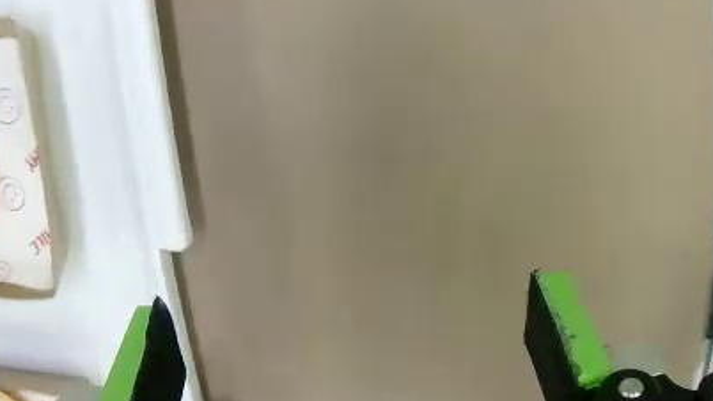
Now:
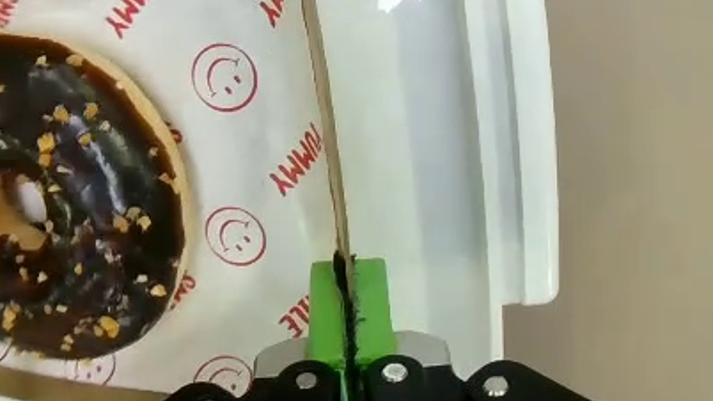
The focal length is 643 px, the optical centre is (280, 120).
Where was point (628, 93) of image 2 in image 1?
[209, 146]
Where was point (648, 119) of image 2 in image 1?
[226, 165]
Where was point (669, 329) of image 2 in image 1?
[274, 323]
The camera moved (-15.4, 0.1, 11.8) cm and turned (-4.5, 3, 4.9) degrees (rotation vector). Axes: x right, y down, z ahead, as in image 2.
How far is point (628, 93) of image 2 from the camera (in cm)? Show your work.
Match in image 1: (209, 146)
Lens distortion: too large to triangulate
Depth by eye ≈ 17.6 cm
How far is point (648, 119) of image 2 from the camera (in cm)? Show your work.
Match in image 1: (226, 165)
Lens distortion: too large to triangulate
Depth by eye ≈ 17.9 cm
